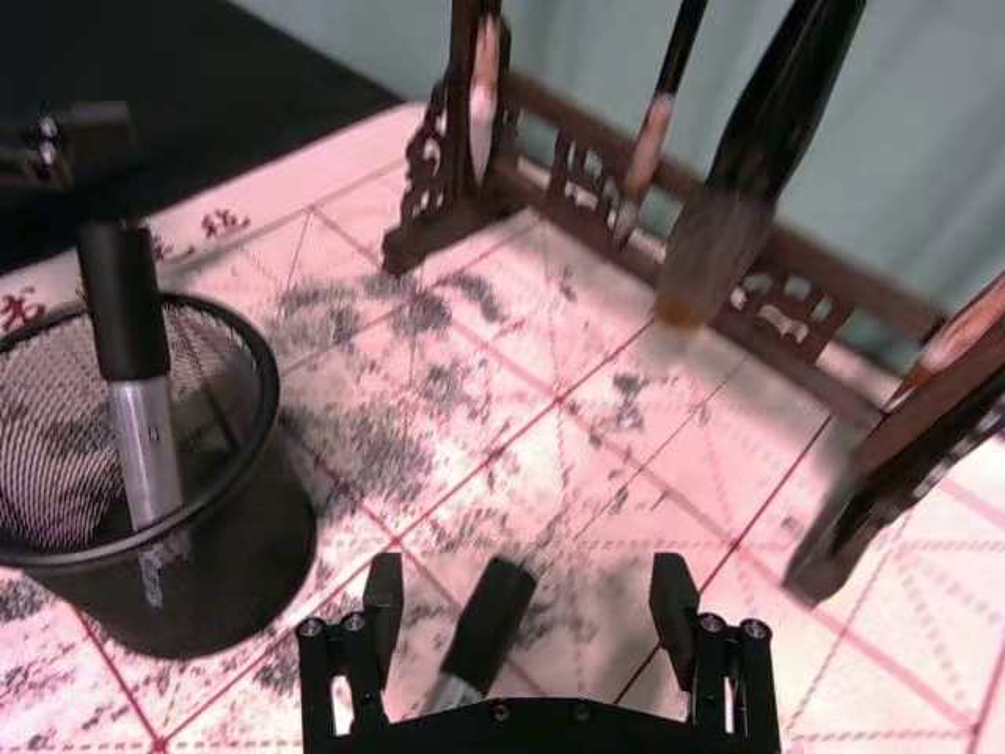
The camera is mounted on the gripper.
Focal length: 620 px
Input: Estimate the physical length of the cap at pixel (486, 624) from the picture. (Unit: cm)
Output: 4.5
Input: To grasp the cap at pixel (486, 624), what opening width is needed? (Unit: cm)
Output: 2.0
